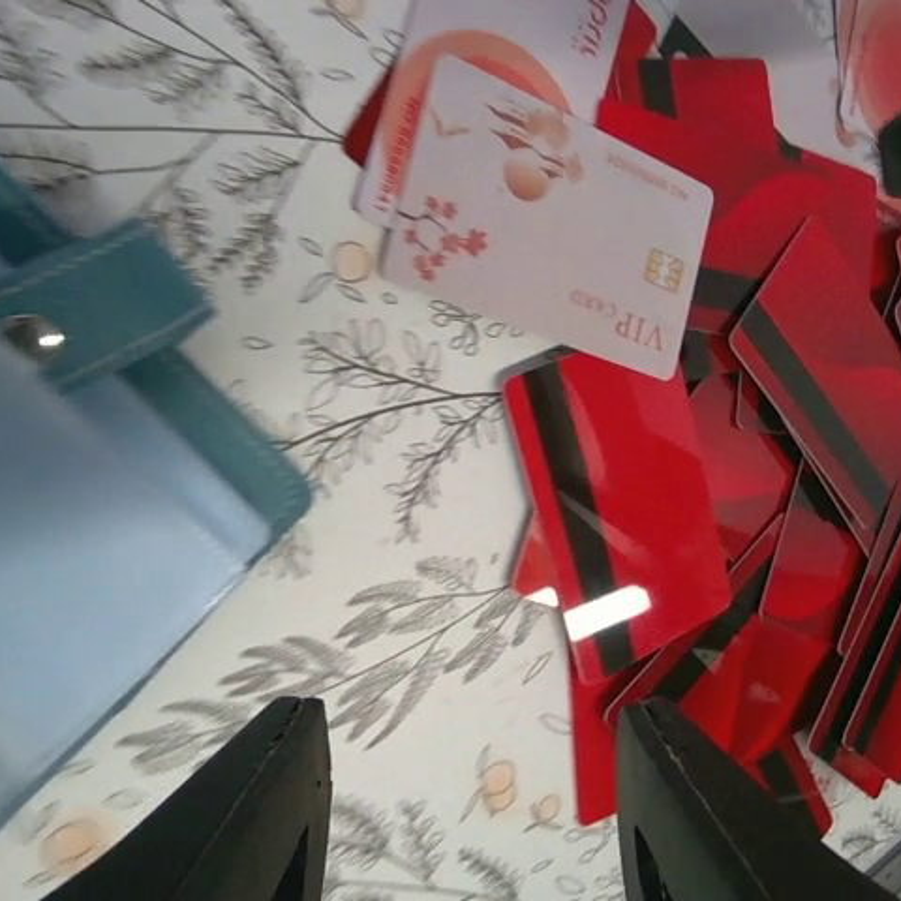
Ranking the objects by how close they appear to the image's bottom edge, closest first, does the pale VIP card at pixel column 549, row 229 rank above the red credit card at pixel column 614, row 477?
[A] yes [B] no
[B]
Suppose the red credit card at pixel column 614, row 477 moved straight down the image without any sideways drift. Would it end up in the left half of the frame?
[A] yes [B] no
[B]
